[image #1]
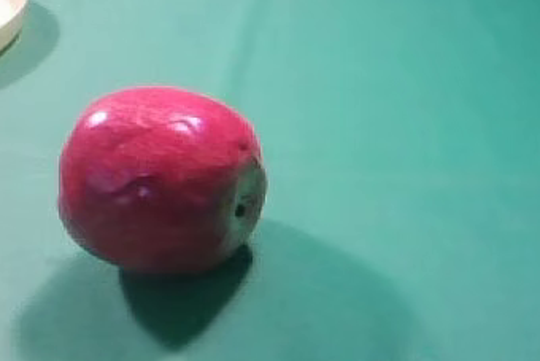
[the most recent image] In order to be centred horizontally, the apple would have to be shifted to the right.
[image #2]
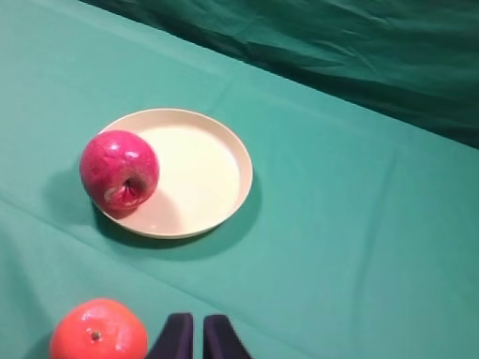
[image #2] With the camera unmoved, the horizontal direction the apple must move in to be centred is right.
